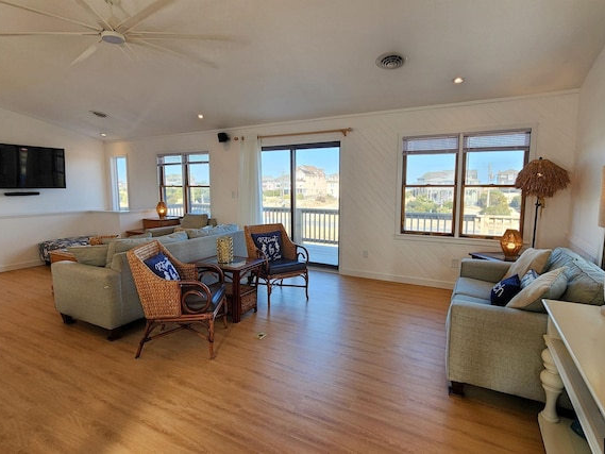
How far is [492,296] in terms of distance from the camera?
2.27 metres

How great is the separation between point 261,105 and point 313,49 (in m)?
1.66

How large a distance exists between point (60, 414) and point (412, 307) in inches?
128

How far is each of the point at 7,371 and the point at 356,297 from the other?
3.33m

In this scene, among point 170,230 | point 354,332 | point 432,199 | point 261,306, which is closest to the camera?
point 354,332

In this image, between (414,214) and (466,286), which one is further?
(414,214)

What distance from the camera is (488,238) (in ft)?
13.3

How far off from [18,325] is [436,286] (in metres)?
4.93

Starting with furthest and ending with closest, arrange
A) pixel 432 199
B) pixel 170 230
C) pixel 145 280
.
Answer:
1. pixel 170 230
2. pixel 432 199
3. pixel 145 280

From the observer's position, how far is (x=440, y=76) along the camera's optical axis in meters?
3.42

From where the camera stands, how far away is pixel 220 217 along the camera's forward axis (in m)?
6.30

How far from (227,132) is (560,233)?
5.44 meters

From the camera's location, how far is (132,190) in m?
7.33

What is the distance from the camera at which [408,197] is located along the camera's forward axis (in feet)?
14.9

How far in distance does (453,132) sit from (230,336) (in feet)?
12.2

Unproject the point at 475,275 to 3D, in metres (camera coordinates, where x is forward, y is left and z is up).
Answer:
(3.08, -1.77, -0.50)

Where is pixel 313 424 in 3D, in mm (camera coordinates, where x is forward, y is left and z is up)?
(1883, -69, -1200)

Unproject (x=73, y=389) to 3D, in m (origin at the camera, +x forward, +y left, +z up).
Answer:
(2.28, 1.61, -1.15)

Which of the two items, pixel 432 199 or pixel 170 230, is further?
pixel 170 230

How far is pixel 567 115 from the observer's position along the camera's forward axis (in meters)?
3.46

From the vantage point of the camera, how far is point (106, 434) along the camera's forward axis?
1.86m

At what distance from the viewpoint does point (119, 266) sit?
299 cm

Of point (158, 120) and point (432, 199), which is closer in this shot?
point (432, 199)
